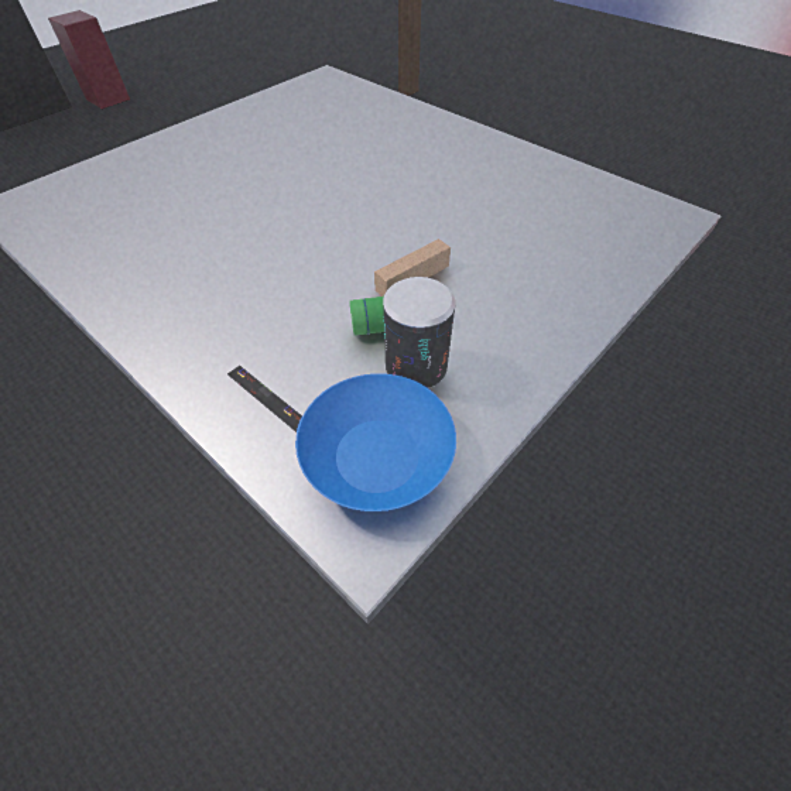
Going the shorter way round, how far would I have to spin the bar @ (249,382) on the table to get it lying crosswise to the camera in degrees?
around 41°
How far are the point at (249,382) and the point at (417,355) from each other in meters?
around 0.204 metres
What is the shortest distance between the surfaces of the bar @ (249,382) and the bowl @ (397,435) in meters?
around 0.026 metres
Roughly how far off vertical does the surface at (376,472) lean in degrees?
around 90°
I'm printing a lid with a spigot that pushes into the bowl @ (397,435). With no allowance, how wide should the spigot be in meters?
around 0.155 metres
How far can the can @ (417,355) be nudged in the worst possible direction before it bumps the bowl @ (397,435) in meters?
around 0.013 metres
